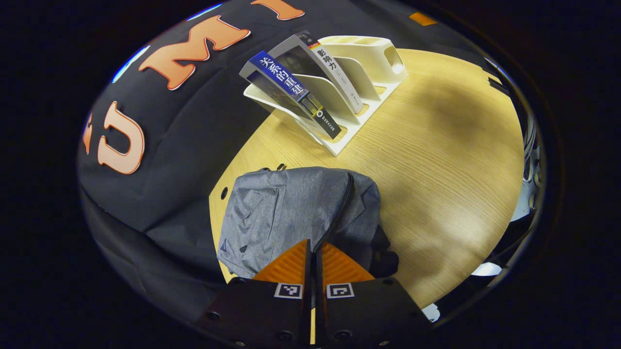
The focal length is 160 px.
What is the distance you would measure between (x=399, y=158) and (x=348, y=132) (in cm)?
12.4

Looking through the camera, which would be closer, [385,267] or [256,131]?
[385,267]

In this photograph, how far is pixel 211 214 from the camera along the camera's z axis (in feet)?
1.856

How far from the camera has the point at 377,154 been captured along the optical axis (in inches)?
9.76

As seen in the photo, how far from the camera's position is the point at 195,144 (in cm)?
47.8

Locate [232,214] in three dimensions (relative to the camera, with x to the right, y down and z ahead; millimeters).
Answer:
(-211, 110, 382)

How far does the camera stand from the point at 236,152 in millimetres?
621

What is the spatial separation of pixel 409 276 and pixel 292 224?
20.7 cm

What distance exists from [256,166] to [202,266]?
809mm

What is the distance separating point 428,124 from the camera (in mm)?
202

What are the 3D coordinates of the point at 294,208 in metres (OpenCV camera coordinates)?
(-0.025, 0.056, 0.255)

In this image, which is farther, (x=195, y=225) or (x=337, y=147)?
(x=195, y=225)

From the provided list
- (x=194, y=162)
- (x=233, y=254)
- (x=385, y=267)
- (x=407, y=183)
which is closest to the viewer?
(x=385, y=267)

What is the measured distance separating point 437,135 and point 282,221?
322 mm

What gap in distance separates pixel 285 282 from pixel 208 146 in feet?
2.087

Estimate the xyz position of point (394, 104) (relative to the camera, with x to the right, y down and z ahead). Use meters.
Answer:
(0.182, -0.180, 0.260)

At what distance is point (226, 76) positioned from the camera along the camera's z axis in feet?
1.241

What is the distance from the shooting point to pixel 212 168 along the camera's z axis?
1.942ft

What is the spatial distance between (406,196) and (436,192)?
0.159ft

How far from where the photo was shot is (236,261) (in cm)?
27.7

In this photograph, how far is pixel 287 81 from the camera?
0.662 ft

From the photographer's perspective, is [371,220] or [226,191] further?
[226,191]

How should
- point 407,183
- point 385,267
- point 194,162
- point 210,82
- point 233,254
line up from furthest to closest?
point 194,162 > point 210,82 > point 233,254 > point 407,183 > point 385,267
